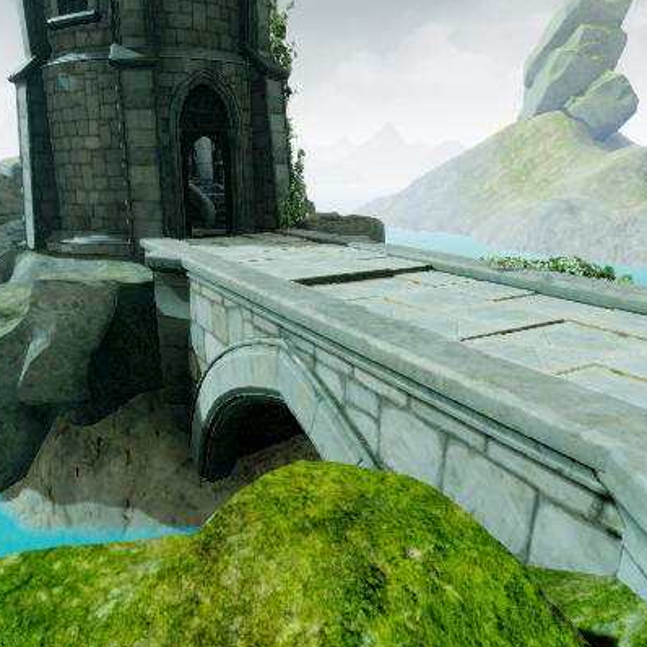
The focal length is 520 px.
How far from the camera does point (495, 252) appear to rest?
47824 mm

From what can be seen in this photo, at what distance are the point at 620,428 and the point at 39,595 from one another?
344 cm

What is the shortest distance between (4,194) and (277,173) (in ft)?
30.3

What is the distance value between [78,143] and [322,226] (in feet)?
20.6

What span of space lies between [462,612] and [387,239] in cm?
6089

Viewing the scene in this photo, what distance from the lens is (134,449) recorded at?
1029 centimetres

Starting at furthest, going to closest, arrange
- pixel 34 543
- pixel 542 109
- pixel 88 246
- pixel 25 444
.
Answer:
pixel 542 109 → pixel 88 246 → pixel 25 444 → pixel 34 543

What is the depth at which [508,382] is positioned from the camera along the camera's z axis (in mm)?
3719

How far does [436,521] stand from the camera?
2475 mm

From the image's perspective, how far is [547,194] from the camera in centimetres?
5123

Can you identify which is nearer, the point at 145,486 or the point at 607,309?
the point at 607,309

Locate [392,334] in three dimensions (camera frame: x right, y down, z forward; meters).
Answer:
(0.59, 0.11, 4.78)

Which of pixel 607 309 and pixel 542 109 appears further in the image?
pixel 542 109

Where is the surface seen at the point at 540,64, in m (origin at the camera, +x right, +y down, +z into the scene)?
(25.15, -30.43, 67.21)

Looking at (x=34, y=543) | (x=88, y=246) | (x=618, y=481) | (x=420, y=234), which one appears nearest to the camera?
(x=618, y=481)

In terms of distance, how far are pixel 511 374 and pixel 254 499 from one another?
216 centimetres

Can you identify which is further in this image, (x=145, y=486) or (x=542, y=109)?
(x=542, y=109)

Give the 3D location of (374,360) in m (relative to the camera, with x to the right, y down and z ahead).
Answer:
(0.42, 0.33, 4.60)

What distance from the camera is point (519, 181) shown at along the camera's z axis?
5884 cm

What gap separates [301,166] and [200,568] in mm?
13060

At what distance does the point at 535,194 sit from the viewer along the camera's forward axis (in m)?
53.8

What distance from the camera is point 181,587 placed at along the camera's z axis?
2.11 m

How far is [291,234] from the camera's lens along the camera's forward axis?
12.9 metres
